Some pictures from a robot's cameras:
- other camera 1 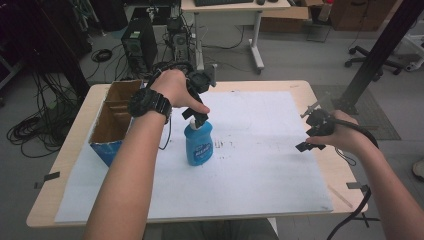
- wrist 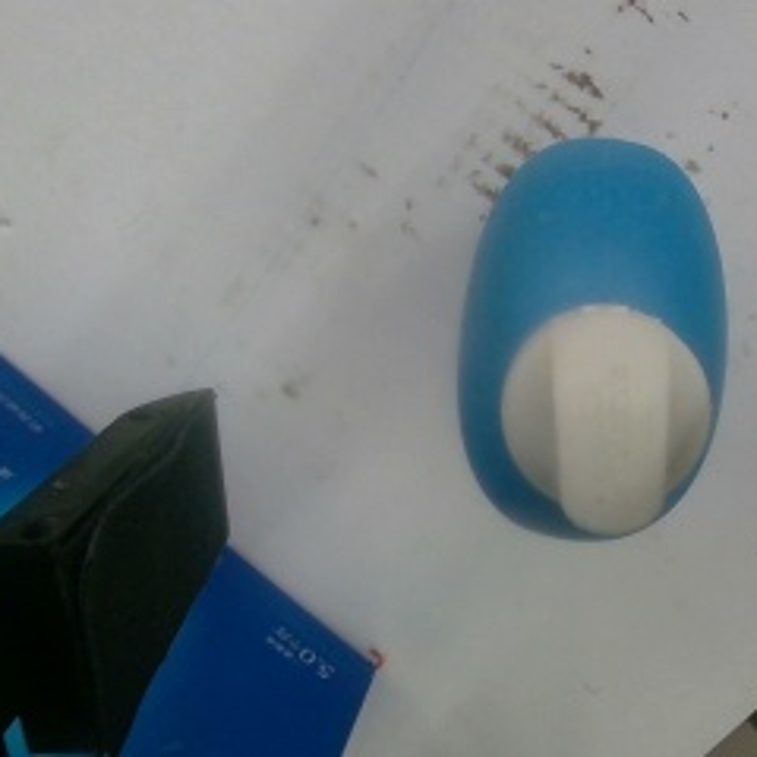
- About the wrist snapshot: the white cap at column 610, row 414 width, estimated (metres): 0.032
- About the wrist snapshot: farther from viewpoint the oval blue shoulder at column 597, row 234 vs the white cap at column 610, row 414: oval blue shoulder
